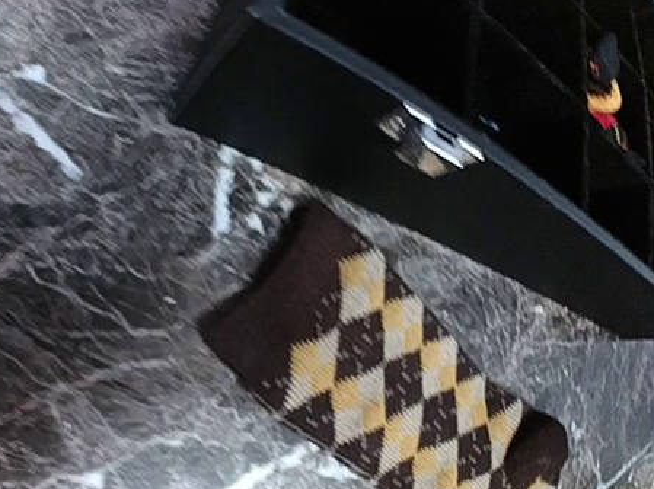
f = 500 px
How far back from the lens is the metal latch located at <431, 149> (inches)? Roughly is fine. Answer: Approx. 5 inches
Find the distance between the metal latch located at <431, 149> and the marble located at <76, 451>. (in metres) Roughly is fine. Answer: Approx. 0.15 metres
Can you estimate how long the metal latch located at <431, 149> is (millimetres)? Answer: Approx. 27 millimetres
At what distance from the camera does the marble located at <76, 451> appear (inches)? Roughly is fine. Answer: Approx. 6 inches
